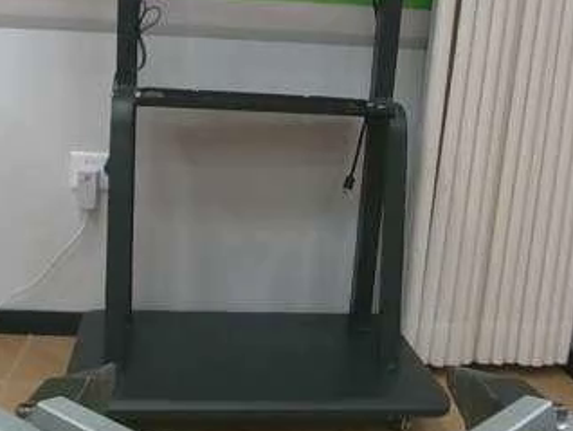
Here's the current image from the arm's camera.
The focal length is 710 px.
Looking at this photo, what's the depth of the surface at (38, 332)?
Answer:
161 centimetres
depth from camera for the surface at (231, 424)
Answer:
131 centimetres
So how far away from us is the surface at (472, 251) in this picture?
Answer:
152 centimetres
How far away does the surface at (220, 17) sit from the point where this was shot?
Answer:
149 centimetres
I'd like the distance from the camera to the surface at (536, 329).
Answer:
158 centimetres
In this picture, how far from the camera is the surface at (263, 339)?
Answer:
148 centimetres
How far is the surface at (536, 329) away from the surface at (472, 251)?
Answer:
24 centimetres
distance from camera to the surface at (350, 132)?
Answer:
158 centimetres
